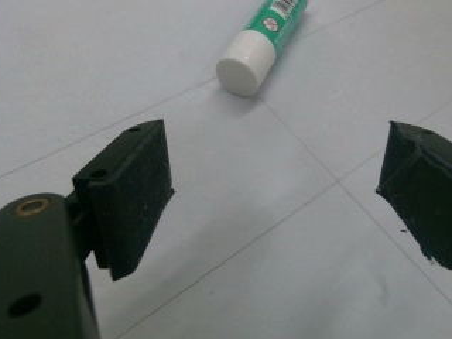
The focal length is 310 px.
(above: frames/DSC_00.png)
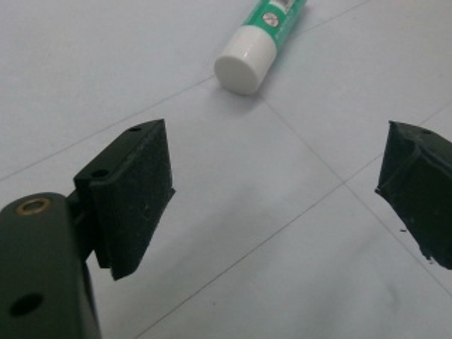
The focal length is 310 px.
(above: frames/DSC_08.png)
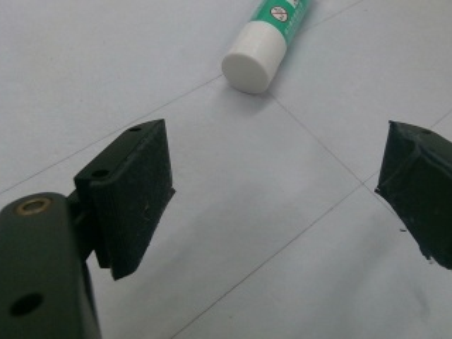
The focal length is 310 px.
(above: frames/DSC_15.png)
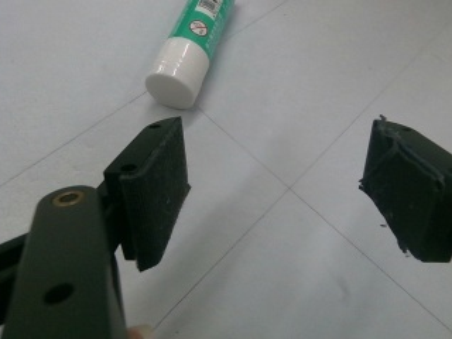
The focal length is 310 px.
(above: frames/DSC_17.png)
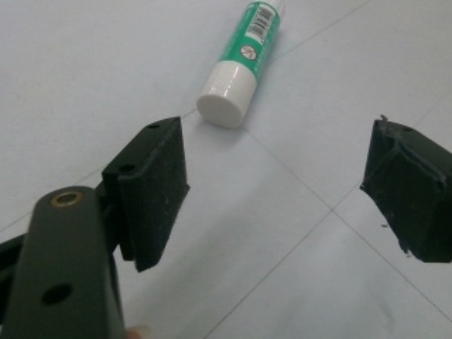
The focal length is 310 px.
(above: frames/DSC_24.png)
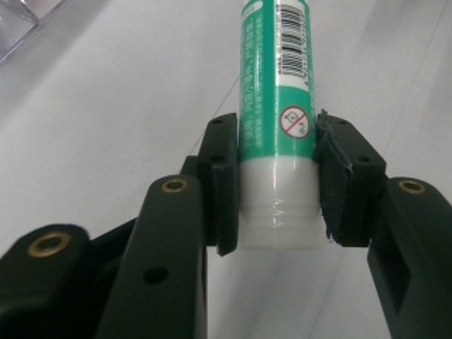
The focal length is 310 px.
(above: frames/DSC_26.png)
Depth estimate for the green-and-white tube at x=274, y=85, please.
0.085m
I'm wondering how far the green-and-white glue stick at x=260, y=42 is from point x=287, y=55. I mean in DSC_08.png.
0.034m
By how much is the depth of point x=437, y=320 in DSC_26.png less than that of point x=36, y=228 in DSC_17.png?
0.024m
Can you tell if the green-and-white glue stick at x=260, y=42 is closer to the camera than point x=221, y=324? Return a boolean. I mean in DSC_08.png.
False
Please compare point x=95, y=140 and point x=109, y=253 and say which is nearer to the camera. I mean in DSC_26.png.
Point x=109, y=253
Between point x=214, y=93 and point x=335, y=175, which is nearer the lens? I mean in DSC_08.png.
Point x=335, y=175
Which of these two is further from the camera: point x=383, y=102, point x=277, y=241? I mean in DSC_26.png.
Point x=383, y=102
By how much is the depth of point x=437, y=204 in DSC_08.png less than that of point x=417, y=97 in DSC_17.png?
0.101m
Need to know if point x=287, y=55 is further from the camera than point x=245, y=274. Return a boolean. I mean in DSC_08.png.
True
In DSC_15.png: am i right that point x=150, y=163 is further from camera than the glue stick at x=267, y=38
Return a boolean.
False
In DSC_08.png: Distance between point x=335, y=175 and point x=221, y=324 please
0.082m
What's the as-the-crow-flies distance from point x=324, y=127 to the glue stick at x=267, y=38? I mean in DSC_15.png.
0.051m
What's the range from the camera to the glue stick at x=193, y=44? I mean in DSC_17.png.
0.155m
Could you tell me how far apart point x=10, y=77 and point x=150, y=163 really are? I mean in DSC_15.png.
0.135m
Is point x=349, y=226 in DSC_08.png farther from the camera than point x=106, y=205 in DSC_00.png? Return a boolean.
True
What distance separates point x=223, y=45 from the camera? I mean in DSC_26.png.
0.184m
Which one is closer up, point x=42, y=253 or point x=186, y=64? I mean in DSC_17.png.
Point x=42, y=253
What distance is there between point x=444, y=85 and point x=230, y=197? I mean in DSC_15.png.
0.131m
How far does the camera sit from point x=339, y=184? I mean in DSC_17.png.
0.150m
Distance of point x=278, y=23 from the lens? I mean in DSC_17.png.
0.198m
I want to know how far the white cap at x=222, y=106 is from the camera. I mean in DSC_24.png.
0.156m
